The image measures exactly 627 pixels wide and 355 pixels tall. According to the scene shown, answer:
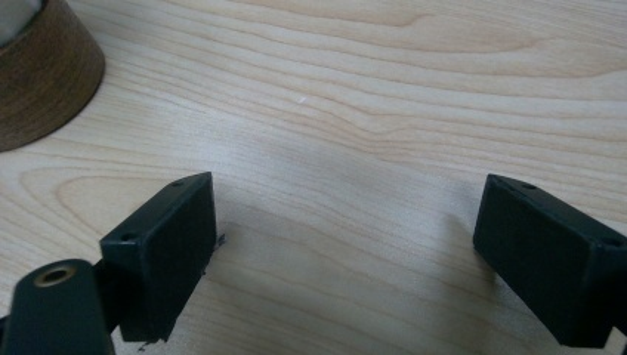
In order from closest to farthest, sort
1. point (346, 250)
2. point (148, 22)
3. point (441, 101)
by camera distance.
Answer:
1. point (346, 250)
2. point (441, 101)
3. point (148, 22)

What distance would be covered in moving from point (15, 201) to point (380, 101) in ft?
0.442

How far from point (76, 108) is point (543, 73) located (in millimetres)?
190

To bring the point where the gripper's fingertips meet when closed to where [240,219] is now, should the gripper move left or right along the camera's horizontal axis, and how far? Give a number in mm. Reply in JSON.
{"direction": "left", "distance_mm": 33}

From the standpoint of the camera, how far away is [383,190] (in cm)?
11.0

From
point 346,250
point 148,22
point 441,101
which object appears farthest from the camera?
point 148,22

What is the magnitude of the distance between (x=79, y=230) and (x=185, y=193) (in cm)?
5.6

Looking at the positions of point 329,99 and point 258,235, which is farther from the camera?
point 329,99

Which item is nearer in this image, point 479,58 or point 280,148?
point 280,148

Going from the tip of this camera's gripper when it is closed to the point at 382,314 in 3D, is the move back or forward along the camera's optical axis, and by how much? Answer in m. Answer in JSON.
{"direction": "back", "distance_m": 0.020}

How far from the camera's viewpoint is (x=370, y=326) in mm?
91

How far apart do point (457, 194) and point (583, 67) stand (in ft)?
0.293

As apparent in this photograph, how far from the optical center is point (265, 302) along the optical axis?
0.094 meters

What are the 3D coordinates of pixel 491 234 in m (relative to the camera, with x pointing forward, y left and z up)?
(0.084, -0.047, -0.015)

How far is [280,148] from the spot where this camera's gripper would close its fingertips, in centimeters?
2.9

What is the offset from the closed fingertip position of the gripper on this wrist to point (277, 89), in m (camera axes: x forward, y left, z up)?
(0.018, 0.023, 0.044)

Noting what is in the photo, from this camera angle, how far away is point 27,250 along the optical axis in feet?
0.330

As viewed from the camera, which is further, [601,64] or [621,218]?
[601,64]

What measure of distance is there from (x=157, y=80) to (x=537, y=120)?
15.3 cm

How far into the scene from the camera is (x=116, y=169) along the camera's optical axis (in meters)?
0.114

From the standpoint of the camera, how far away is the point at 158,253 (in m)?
0.062

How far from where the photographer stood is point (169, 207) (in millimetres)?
68

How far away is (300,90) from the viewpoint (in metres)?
0.130

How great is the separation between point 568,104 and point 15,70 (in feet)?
0.649

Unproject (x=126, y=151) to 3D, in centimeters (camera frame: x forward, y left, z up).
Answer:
(11.7, 6.8, 1.0)

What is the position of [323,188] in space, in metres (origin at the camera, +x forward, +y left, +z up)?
(0.110, -0.004, -0.004)

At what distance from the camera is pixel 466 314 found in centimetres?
9.2
